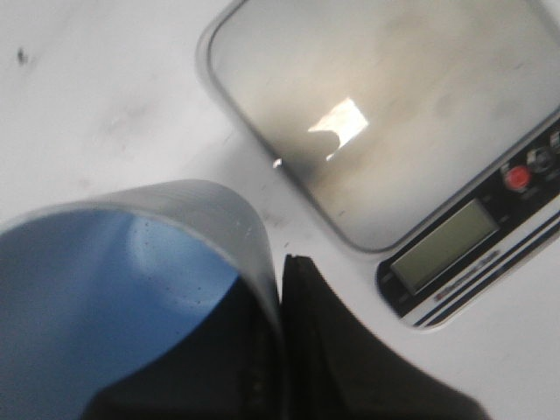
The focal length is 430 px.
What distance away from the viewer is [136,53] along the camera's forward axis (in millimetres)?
253

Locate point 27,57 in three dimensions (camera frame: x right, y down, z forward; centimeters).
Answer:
(-15.1, -7.9, 25.8)

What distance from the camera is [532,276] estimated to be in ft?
0.810

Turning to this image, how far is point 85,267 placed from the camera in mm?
157

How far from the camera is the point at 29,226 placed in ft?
0.466

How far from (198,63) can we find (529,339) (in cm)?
25.0

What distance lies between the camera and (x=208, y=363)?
68mm

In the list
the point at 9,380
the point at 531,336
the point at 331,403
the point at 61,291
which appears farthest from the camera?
the point at 531,336

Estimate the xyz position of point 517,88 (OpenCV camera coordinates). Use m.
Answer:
(0.113, -0.048, 0.206)

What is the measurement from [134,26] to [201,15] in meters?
0.040

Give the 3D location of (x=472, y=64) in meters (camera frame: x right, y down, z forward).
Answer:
(0.091, -0.060, 0.205)

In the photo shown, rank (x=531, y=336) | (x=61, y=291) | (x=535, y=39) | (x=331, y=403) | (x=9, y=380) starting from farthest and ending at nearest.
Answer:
(x=531, y=336)
(x=535, y=39)
(x=61, y=291)
(x=9, y=380)
(x=331, y=403)

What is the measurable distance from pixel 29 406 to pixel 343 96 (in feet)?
0.556

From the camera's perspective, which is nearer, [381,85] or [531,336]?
[381,85]

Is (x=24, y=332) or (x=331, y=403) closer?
(x=331, y=403)

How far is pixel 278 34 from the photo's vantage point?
0.681 feet

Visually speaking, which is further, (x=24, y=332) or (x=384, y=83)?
(x=384, y=83)

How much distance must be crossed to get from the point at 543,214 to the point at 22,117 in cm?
30.1

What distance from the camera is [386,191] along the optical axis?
21.4cm

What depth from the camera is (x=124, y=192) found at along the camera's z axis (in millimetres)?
247

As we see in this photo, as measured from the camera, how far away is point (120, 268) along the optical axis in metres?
0.175

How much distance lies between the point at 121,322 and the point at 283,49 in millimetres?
140

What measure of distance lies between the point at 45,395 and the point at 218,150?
0.519 feet
